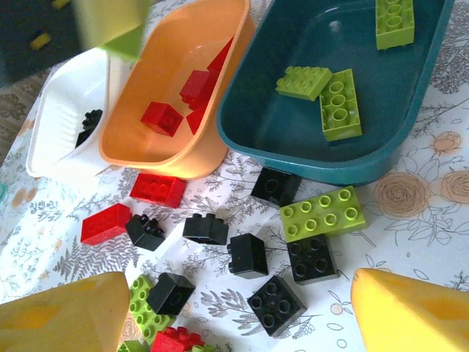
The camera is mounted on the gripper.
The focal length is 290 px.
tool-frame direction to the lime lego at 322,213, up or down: Down.
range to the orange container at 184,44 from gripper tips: 41.7 centimetres.
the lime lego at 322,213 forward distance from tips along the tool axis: 12.7 centimetres.
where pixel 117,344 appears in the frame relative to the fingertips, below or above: Below.
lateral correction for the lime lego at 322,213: Right.
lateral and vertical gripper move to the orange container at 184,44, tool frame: 7.7 centimetres to the left, 7.0 centimetres up.
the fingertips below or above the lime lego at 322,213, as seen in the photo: Below.
